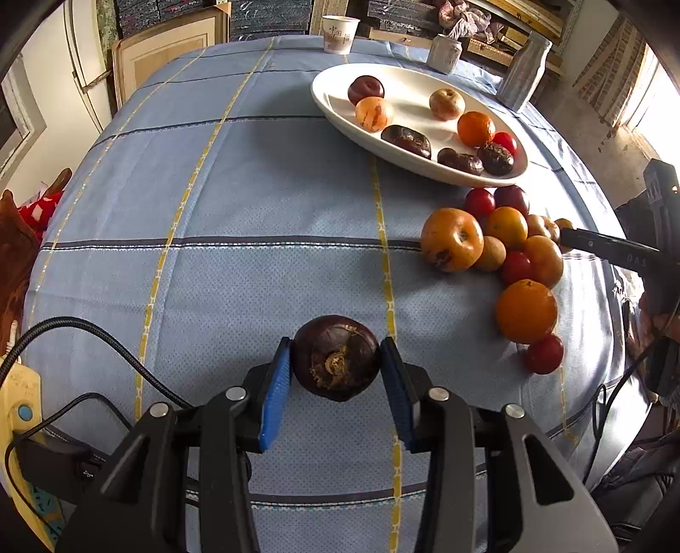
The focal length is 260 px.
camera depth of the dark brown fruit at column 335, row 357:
10.5 cm
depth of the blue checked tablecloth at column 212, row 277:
15.7 cm
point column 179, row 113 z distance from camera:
23.4 cm
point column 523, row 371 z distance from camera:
15.0 cm
